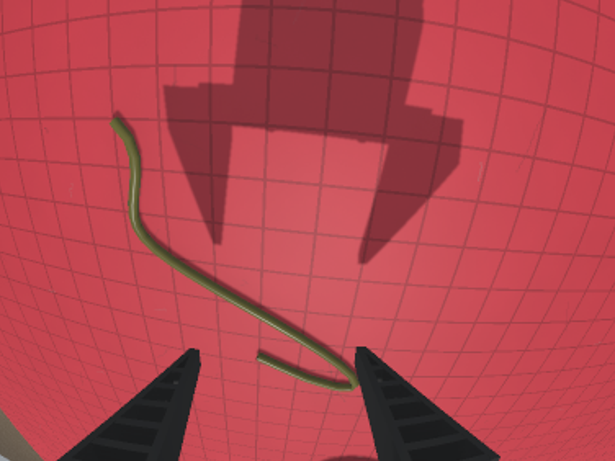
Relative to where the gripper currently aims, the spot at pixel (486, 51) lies 7.9 cm to the right and 12.1 cm up.
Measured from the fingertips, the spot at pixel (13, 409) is 43.6 cm away.
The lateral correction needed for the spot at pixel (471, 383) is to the right.
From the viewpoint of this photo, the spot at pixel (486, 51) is 11.5 cm away.
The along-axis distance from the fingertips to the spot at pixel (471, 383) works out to 4.0 cm.
